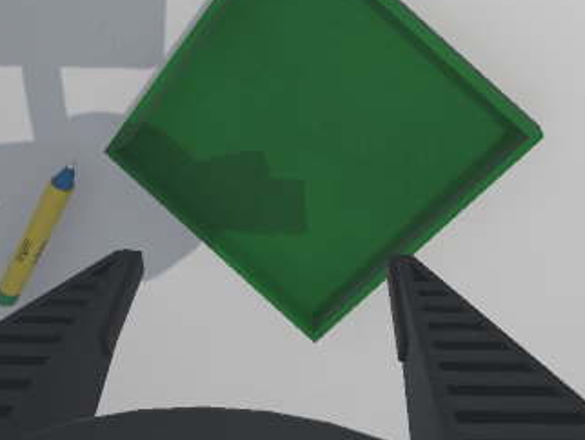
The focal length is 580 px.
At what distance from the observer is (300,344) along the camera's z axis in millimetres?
270

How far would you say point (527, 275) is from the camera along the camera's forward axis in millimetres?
224

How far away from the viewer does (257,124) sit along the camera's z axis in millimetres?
228

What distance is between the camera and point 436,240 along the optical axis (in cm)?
22.9

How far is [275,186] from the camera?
0.237 metres

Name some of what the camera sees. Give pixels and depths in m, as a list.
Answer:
- tray (317, 128): 0.221 m
- pen (35, 237): 0.277 m
